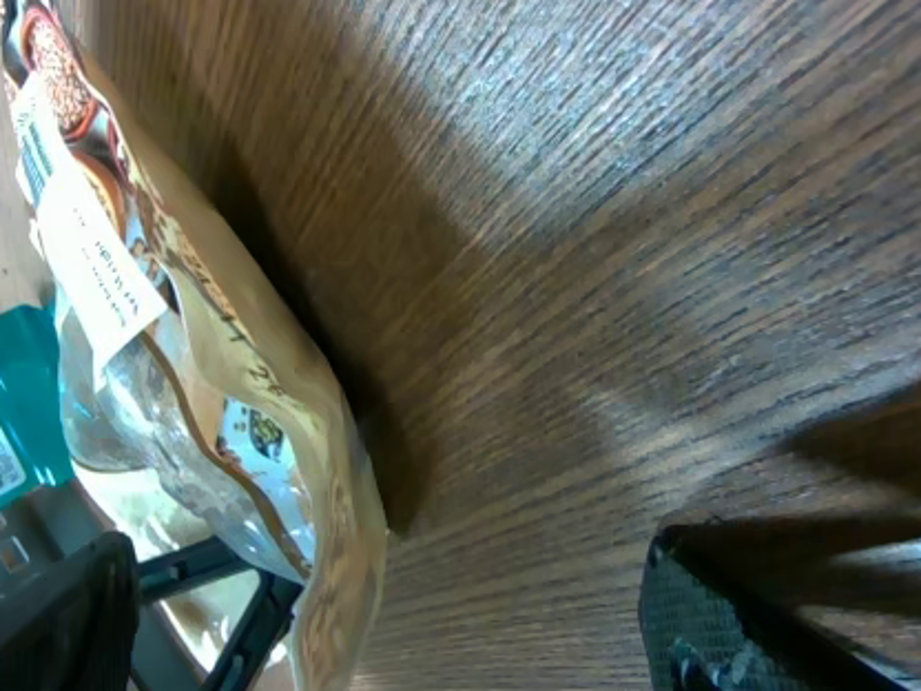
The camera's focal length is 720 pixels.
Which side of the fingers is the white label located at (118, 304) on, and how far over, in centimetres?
5 centimetres left, more or less.
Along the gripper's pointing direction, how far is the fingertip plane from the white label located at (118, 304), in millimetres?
It's 43 millimetres.
